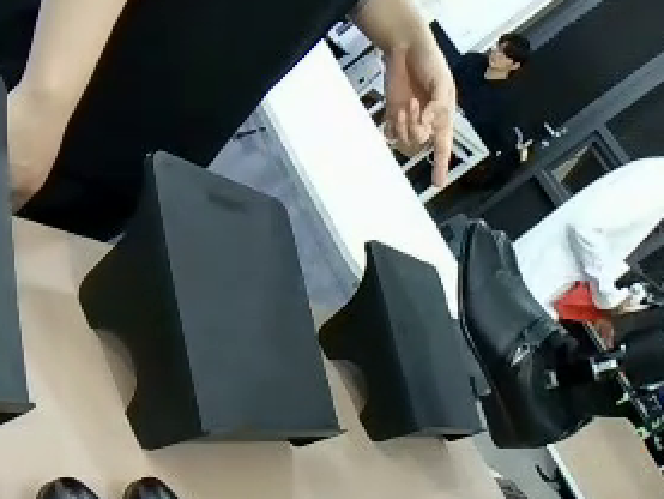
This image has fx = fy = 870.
**Question:** How far into the scene is the spot at pixel x=542, y=152, counting from the camera?
A. 1079.1 cm B. 492.5 cm
**Answer:** B.

**Question:** How far into the scene is the spot at pixel x=37, y=459, counting from the camera?
A. 123.0 cm B. 26.0 cm C. 56.5 cm
**Answer:** C.

**Question:** How far into the scene is the spot at pixel x=499, y=181, counting from the camera?
A. 177.4 cm B. 502.4 cm C. 298.5 cm D. 845.5 cm
**Answer:** B.

**Question:** How far into the scene is the spot at pixel x=190, y=20, counting from the camera?
A. 57.1 cm B. 80.8 cm
**Answer:** B.

**Question:** How far into the scene is the spot at pixel x=415, y=284, counting from the camera?
A. 241.0 cm B. 52.3 cm C. 112.3 cm
**Answer:** C.

**Question:** How far into the scene is the spot at pixel x=576, y=109, counting from the camera?
A. 235.7 cm B. 114.0 cm C. 487.5 cm
**Answer:** C.

**Question:** The spot at pixel x=415, y=284 from the spot at pixel x=499, y=181, distance?
A. 183.2 cm B. 402.1 cm C. 271.4 cm D. 123.6 cm
**Answer:** B.

**Question:** Tell me the distance from the viewpoint to the spot at pixel x=152, y=493.
A. 37.9 cm B. 58.5 cm
**Answer:** B.

